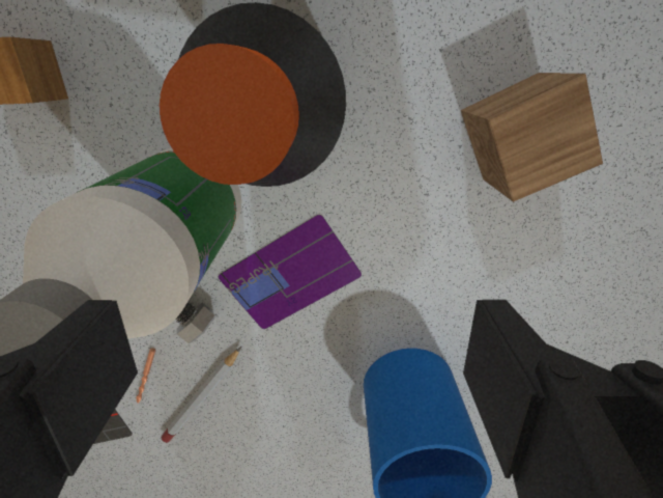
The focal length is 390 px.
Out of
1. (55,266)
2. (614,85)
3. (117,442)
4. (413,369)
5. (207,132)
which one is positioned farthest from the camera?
(117,442)

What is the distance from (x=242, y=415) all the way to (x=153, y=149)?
221mm

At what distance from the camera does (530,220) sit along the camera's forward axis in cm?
25.1

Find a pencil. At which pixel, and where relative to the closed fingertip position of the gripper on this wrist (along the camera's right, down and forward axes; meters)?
[200,396], offset (-0.094, 0.093, 0.205)

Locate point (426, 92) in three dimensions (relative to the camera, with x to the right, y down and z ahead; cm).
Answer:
(5.3, -8.8, 21.9)

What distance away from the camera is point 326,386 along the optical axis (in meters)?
0.311

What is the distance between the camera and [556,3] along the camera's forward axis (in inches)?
7.92

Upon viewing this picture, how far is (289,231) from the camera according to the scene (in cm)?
25.4

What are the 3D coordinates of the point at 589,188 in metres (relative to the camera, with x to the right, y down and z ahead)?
(0.161, -0.038, 0.242)

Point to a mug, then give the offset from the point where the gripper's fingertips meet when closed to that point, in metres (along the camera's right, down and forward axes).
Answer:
(416, 420), offset (0.060, 0.081, 0.135)

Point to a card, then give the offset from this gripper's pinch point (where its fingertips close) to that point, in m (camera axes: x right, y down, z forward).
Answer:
[291, 273], offset (-0.019, -0.006, 0.167)

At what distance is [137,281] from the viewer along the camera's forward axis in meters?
0.138

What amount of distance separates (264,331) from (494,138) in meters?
0.200

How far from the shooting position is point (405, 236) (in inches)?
10.08

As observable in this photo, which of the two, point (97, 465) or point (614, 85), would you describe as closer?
point (614, 85)

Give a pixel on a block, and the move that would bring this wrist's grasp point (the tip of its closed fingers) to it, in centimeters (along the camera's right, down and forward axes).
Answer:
(535, 133), offset (10.5, -7.8, 8.4)

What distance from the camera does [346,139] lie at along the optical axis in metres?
0.230

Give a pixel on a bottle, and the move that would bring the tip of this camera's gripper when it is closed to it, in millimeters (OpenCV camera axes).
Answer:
(121,249), offset (-64, -23, 35)

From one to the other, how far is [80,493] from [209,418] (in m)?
0.167

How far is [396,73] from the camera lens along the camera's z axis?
0.706ft

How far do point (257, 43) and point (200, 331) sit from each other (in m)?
0.203

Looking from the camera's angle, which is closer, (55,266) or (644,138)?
(55,266)
